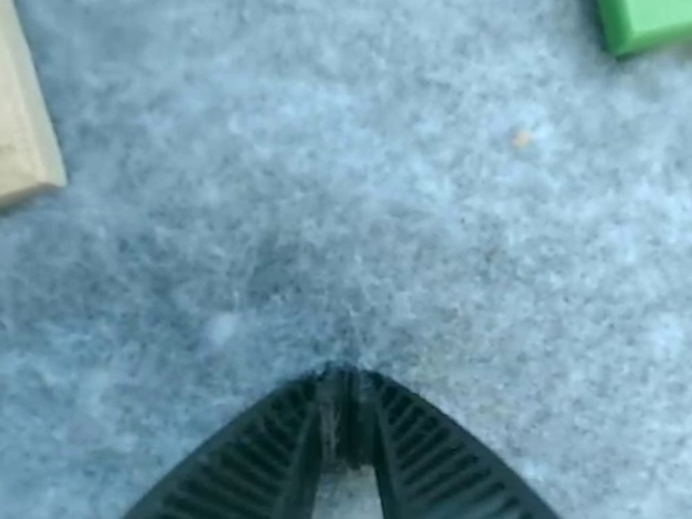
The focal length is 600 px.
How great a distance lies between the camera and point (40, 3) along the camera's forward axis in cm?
12.1

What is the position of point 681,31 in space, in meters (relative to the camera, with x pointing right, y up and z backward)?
(0.069, 0.047, -0.120)

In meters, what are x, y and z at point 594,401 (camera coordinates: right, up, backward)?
(0.053, -0.030, -0.125)

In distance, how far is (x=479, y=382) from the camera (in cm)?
12.5

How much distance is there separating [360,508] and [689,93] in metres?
0.111

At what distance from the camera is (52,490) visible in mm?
122

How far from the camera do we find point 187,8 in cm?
12.2

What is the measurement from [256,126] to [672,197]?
3.49 inches

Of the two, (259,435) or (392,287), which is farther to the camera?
(392,287)

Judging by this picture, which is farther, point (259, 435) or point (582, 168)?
point (582, 168)

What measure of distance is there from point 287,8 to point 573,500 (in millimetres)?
118

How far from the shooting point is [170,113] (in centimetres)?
12.2

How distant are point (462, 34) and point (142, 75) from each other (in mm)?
64

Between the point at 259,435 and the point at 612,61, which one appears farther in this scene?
the point at 612,61

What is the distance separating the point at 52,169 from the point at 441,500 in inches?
3.61

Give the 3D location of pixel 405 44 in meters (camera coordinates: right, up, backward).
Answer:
(0.012, 0.044, -0.124)

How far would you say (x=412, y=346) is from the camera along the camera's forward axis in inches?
4.92

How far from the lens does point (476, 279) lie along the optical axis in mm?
125

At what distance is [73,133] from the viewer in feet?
0.400

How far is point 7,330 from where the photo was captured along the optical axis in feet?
0.399

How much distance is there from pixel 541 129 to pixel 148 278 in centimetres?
8.5
